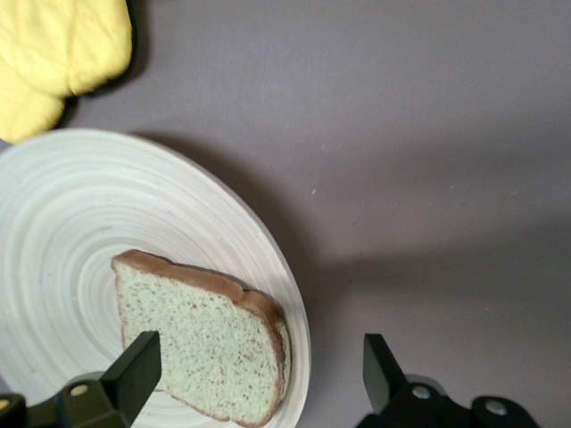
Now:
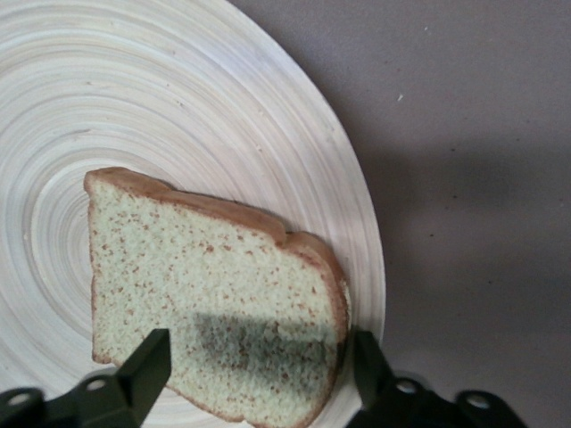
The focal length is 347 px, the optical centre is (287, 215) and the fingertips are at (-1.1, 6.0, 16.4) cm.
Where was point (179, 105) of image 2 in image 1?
[168, 212]
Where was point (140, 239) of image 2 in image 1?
[150, 300]
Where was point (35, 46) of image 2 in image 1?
[73, 181]
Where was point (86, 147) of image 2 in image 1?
[110, 237]
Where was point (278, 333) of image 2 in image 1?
[242, 358]
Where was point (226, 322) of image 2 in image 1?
[209, 353]
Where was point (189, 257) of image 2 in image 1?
[182, 311]
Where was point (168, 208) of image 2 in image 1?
[165, 280]
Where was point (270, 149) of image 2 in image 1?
[227, 239]
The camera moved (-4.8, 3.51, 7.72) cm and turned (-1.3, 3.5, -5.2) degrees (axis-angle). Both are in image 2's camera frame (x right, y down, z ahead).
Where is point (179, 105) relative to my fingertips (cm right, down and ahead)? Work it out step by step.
Match in image 1: (168, 212)
Lens distortion: small
Without the rotation = (168, 212) rotated by (1.3, -3.5, 5.2) degrees = (145, 192)
Shift in y = 192 − 105 = 87 px
Pixels from centre = 192 − 215 = -23 px
Depth = (focal length × move down − pixels from centre × move ahead) ÷ shift = (347 × 3.51 − (-23) × 7.72) ÷ 87 = (1217.97 − (-177.56)) ÷ 87 = 1395.53 ÷ 87 = 16.0 cm
Right of the camera = (x − centre x) × depth ÷ focal length = (179 − 287) × 16.0 ÷ 347 = -5.0 cm
Down from the camera = (y − centre y) × depth ÷ focal length = (105 − 215) × 16.0 ÷ 347 = -5.1 cm
Offset = (right, down, depth) − fingertips = (-5.0, -5.1, 16.0) − (-1.1, 6.0, 16.4) = (-3.9, -11.1, -0.4) cm
Would closing now pinch that exact spot? no
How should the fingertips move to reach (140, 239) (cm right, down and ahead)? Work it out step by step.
Match in image 1: (150, 300)
Lens distortion: small
Without the rotation = (150, 300) rotated by (1.3, -3.5, 5.2) degrees = (119, 280)
Shift in y = 280 − 239 = 41 px
Pixels from centre = 280 − 215 = 65 px
Depth = (focal length × move down − pixels from centre × move ahead) ÷ shift = (347 × 3.51 − 65 × 7.72) ÷ 41 = (1217.97 − 501.8) ÷ 41 = 716.17 ÷ 41 = 17.5 cm
Right of the camera = (x − centre x) × depth ÷ focal length = (140 − 287) × 17.5 ÷ 347 = -7.4 cm
Down from the camera = (y − centre y) × depth ÷ focal length = (239 − 215) × 17.5 ÷ 347 = 1.2 cm
Offset = (right, down, depth) − fingertips = (-7.4, 1.2, 17.5) − (-1.1, 6.0, 16.4) = (-6.3, -4.8, 1.1) cm
Would closing now pinch that exact spot? no
